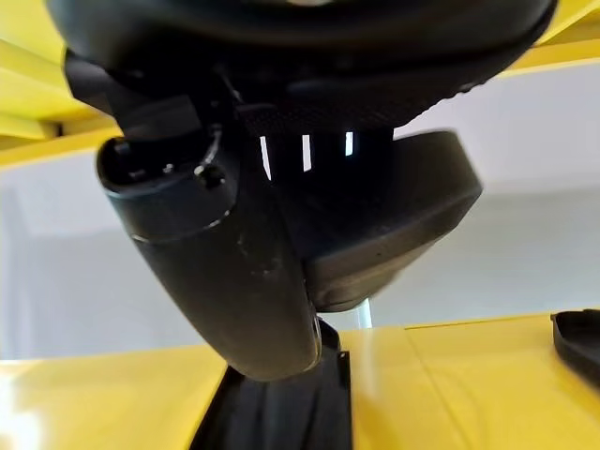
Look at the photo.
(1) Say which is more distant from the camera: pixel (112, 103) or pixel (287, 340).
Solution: pixel (287, 340)
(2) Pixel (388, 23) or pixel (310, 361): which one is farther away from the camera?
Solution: pixel (310, 361)
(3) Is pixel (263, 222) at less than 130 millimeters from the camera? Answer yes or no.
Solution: Yes
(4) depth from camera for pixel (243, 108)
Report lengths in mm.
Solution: 59
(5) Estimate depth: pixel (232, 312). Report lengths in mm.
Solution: 71
